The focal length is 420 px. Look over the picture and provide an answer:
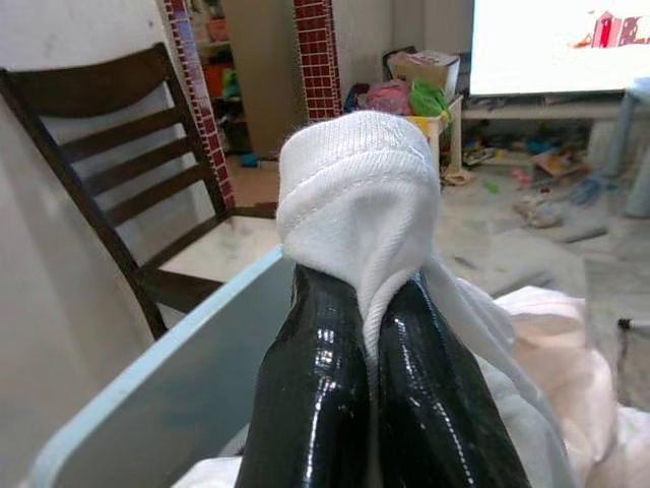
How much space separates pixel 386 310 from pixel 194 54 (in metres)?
1.246

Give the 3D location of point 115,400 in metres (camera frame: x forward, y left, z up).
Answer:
(0.319, 0.166, -0.123)

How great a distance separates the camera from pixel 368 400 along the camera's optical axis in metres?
0.062

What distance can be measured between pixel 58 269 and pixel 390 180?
39.80 inches

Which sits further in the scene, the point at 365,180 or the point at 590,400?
the point at 590,400

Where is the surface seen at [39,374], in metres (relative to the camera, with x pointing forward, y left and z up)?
(0.876, 0.617, -0.282)

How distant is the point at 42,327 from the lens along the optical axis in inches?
34.29

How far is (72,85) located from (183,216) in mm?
406

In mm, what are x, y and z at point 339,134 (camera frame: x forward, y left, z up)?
(79, -2, 21)

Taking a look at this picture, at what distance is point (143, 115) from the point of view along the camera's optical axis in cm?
101.1

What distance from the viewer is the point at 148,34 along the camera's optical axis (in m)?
1.005

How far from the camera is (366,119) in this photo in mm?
80

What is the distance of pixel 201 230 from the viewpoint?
1.044 m

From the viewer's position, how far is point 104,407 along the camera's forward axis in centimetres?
31.3

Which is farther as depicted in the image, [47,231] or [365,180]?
[47,231]

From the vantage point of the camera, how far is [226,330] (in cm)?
41.0

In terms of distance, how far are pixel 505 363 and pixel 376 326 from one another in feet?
0.205

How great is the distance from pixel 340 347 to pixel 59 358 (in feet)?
3.499

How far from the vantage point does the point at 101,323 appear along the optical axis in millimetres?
990

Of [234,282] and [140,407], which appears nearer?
[140,407]

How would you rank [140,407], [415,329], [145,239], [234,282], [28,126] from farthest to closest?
[145,239] > [28,126] > [234,282] > [140,407] > [415,329]

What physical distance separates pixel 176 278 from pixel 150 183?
0.975 ft

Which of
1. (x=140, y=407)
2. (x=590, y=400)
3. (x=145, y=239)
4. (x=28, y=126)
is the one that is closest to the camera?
(x=590, y=400)
